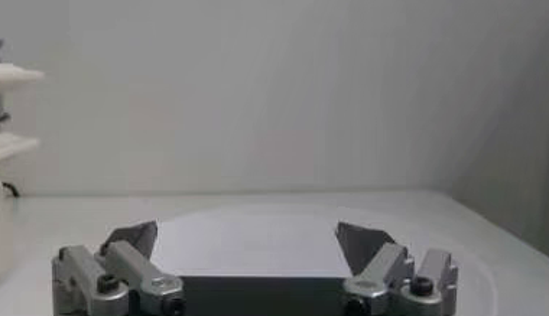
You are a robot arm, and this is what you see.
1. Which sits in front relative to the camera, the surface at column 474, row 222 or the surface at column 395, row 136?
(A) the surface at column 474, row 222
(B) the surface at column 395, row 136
(A)
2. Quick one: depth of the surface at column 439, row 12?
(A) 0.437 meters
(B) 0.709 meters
(B)
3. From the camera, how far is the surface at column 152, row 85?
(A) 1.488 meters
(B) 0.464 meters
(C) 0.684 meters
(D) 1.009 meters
(C)
